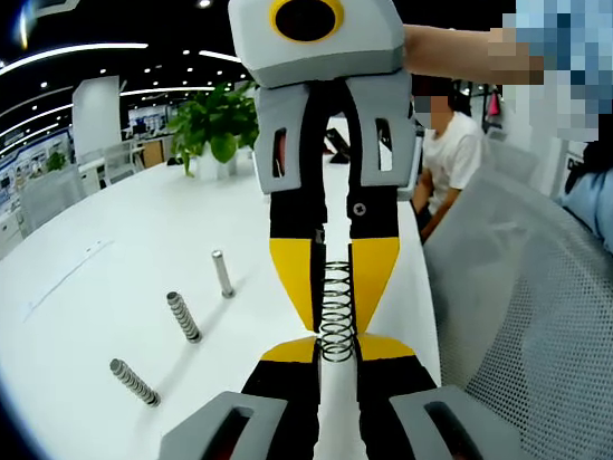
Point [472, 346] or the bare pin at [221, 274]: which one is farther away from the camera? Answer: The bare pin at [221, 274]
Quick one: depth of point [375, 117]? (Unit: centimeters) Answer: Approx. 9.9 cm
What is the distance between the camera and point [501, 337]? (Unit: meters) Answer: Approx. 0.145 m
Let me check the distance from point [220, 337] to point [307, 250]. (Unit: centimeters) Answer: Approx. 16.9 cm
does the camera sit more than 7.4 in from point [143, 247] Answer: Yes
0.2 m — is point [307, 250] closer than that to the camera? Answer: Yes
